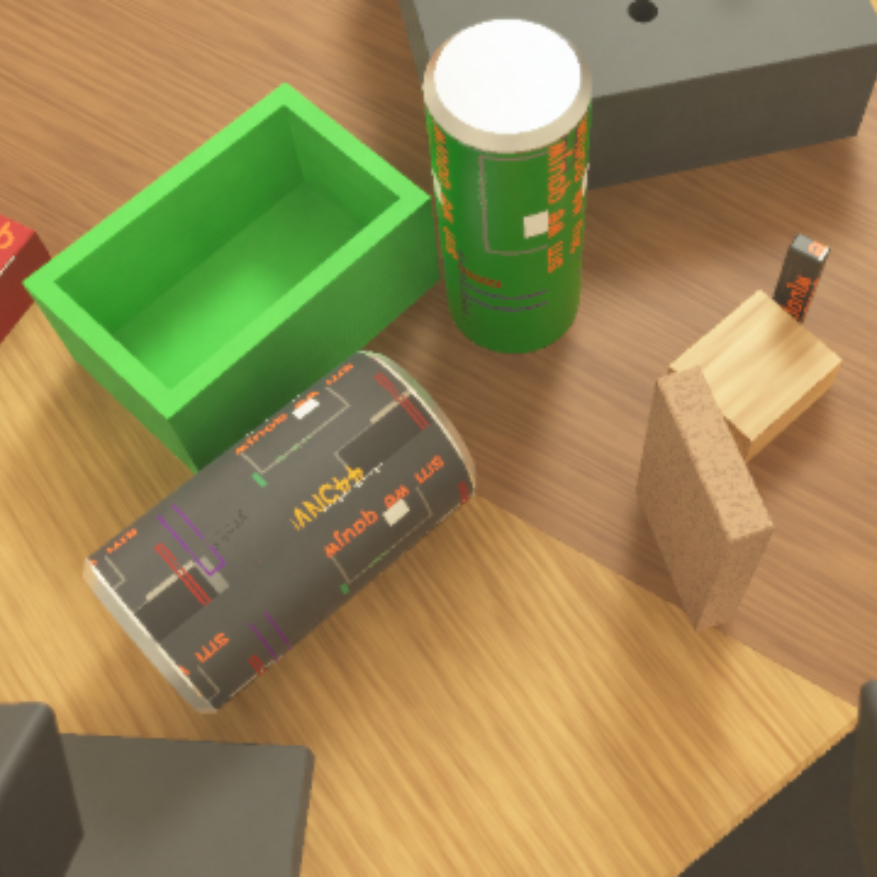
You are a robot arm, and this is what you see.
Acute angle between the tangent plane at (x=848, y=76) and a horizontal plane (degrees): 90 deg
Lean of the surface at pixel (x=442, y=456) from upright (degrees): 41 deg
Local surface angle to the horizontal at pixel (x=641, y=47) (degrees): 0 deg
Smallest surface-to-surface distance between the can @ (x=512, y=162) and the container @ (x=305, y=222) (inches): 0.2 inches
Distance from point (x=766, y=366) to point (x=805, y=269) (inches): 1.5 inches
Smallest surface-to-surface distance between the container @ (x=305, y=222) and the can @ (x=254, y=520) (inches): 0.6 inches
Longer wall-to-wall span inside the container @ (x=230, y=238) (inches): 4.3 inches
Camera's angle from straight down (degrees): 26 deg
